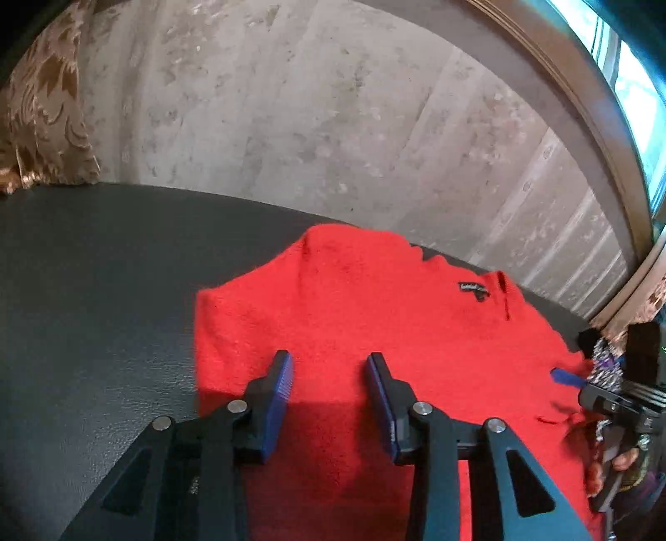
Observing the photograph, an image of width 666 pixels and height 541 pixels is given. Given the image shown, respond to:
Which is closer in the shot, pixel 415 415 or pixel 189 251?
pixel 415 415

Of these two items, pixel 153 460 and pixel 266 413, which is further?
pixel 266 413

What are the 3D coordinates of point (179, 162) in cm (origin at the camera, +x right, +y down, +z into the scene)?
(-18.0, -14.8, 24.4)

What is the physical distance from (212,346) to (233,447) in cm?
6.9

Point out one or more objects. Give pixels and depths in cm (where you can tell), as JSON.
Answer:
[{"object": "pale patterned wall", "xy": [312, 125], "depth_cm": 23.2}, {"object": "dark table", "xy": [92, 291]}, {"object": "red knit sweater", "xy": [375, 333], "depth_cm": 16.0}, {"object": "brown patterned curtain", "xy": [42, 117]}]

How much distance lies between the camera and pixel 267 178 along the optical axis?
0.902ft

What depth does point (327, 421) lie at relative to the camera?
115 millimetres

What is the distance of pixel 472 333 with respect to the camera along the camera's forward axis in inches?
7.65

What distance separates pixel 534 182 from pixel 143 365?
473 millimetres

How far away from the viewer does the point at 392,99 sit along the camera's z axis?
209 mm

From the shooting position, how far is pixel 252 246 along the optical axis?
0.217 metres

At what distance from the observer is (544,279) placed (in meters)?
0.404

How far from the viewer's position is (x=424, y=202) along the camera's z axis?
11.86 inches

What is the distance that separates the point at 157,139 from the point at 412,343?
0.341m

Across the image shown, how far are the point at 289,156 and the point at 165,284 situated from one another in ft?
0.619

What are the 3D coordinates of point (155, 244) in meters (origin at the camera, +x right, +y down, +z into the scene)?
(-0.147, -0.035, 0.180)

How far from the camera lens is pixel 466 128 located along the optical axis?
223 millimetres

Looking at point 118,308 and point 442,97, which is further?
point 442,97
